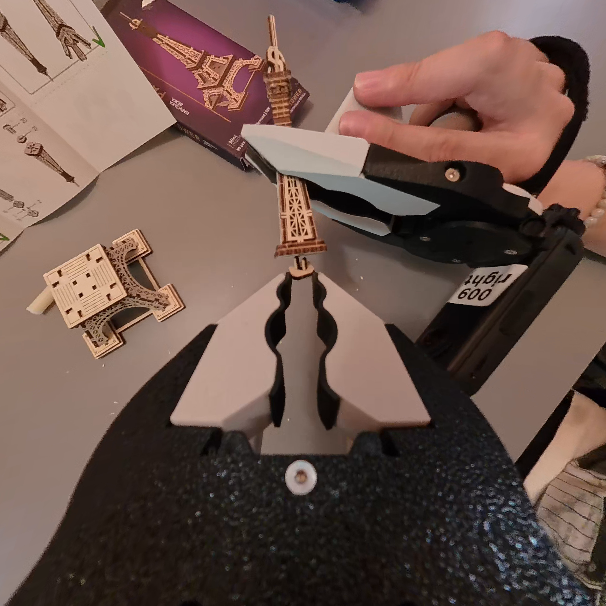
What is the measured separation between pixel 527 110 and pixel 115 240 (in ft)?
0.962

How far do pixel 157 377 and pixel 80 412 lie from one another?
0.211m

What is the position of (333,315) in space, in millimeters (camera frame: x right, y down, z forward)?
(12, 5, 101)

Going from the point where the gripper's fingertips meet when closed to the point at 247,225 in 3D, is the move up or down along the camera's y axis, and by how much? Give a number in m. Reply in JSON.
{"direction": "up", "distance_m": 0.057}

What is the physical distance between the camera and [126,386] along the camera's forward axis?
0.217 meters

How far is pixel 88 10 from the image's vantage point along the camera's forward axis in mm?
173

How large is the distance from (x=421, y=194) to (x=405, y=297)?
0.426 feet

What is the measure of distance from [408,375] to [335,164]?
0.094m

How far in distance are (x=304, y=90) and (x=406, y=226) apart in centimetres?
17.5

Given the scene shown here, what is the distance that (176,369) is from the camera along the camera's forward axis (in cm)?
7.8

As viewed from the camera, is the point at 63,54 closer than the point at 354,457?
No

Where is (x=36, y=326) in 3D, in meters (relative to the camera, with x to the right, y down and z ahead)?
(-0.231, 0.020, 0.221)

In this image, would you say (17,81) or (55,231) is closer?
(17,81)

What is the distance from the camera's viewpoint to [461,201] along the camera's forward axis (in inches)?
4.31

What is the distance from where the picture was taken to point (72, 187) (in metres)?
0.223

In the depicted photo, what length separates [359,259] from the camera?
0.232 meters

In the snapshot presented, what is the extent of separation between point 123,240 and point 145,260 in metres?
0.022

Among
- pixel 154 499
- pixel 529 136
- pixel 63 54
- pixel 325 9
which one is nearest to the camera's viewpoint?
pixel 154 499

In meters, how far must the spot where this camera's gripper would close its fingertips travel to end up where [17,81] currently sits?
0.252

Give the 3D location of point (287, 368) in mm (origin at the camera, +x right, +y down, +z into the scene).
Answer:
(-14, 57, 221)

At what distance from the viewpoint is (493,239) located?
125 millimetres

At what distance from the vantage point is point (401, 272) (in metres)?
0.231

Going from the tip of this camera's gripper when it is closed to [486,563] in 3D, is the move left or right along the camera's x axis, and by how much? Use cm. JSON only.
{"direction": "right", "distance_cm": 2.9}

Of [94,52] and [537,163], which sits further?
[94,52]

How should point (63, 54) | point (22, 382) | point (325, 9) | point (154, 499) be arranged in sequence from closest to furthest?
point (154, 499)
point (63, 54)
point (22, 382)
point (325, 9)

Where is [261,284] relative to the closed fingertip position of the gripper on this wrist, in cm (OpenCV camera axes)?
(-3.7, -0.2, 7.5)

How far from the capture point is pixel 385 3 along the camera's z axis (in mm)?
258
